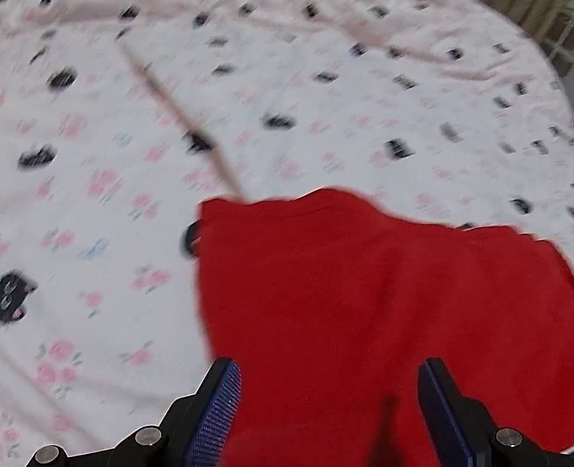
farthest of the surface at column 344, row 400 and the surface at column 182, row 331:
The surface at column 182, row 331
the surface at column 433, row 206 depth value:
30.2 cm
the surface at column 438, row 13 depth value:
62.7 cm
